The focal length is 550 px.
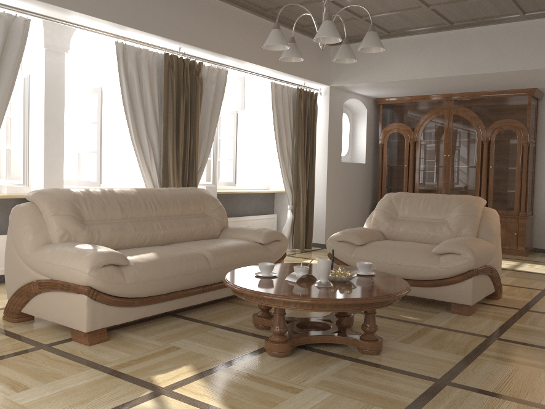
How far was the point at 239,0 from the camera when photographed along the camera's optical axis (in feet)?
19.0

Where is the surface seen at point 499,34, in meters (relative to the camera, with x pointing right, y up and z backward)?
(2.64, 1.98, -6.38)

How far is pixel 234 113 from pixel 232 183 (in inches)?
33.5

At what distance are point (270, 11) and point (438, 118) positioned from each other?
341 cm

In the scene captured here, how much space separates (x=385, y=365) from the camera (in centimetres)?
305

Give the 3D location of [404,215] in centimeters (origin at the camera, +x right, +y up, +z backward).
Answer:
(123, -10, -511)

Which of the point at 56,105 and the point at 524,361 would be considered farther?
the point at 56,105

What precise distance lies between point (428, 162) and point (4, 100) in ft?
20.2

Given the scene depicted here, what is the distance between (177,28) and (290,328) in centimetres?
324

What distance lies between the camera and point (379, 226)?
5175 mm

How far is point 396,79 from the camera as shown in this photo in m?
7.12

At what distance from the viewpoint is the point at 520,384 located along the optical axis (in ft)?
9.30

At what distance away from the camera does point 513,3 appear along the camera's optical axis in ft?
18.7

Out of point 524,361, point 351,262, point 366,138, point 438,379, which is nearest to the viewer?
point 438,379

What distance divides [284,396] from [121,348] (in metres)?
1.12

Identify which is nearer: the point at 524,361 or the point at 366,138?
the point at 524,361

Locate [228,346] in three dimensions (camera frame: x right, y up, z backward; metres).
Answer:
(-0.26, -0.85, -3.29)

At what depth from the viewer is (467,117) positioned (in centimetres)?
803

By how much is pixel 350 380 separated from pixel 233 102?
5.43 meters

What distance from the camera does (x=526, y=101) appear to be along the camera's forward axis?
7.57 metres

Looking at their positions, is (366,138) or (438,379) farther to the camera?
(366,138)

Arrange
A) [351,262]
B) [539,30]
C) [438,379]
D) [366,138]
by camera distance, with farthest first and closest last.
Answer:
[366,138], [539,30], [351,262], [438,379]

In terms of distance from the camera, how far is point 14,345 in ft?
10.4
